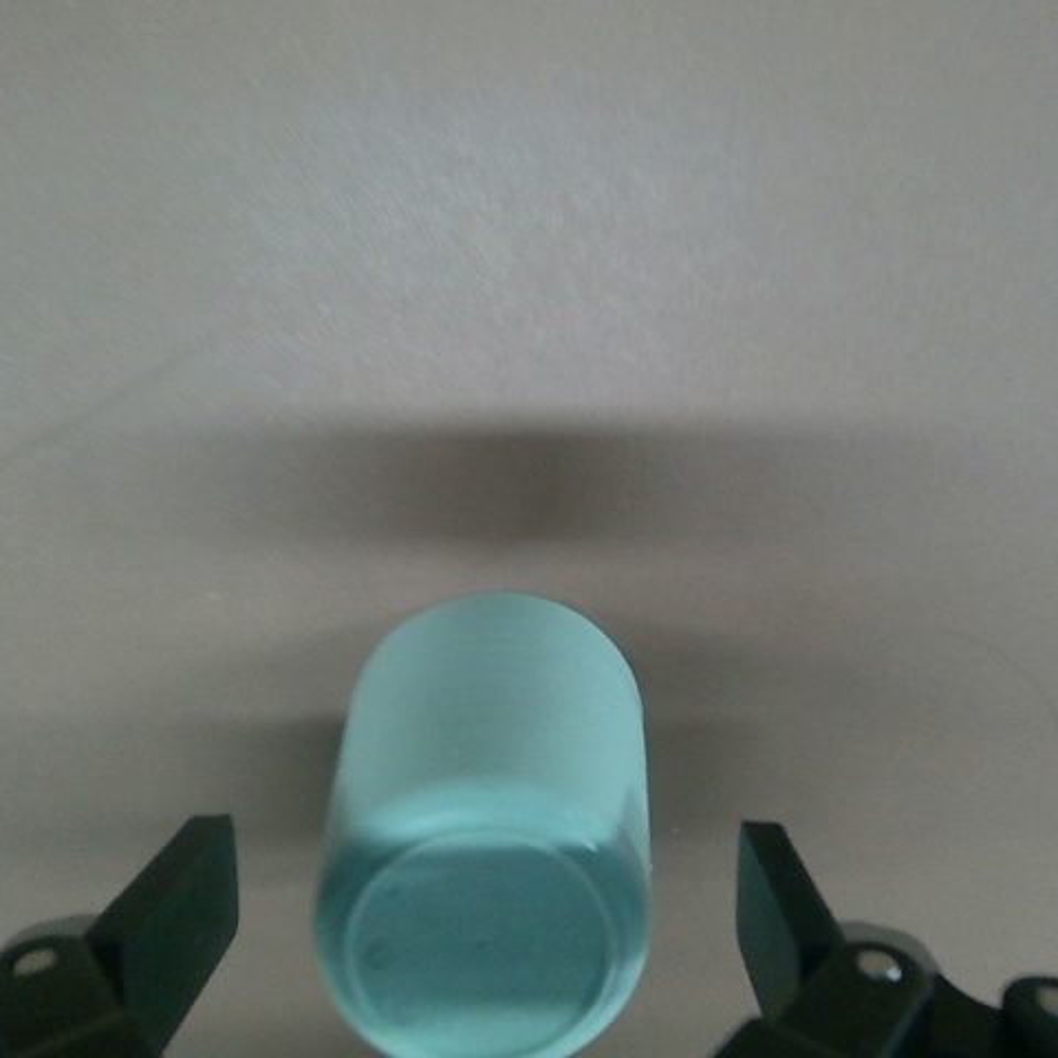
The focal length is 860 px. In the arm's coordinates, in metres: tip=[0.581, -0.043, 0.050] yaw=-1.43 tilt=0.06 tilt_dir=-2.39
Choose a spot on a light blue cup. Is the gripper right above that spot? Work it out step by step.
Light blue cup: pixel (486, 876)
Going straight down, the gripper lands at: (496, 842)
Error right in the picture ~ -0.001 m
Error up in the picture ~ 0.009 m (measured parallel to the ground, though from here the point appears below the landing spot)
Picture right, in the arm's axes = (cos(yaw), sin(yaw)) = (cos(-1.43), sin(-1.43)) = (0.140, -0.990)
Picture up, in the arm's axes = (-sin(yaw), cos(yaw)) = (0.990, 0.140)
Move = error right * picture right + error up * picture up = -0.001 * (0.140, -0.990) + 0.009 * (0.990, 0.140) = (0.009, 0.002) m
Goal = tip + move = (0.581, -0.043) + (0.009, 0.002) = (0.590, -0.041) m
Distance to move = sqrt(0.009**2 + 0.002**2) = 0.009 m
Lined up (within 0.02 m)? 0.009 < 0.02, so yes
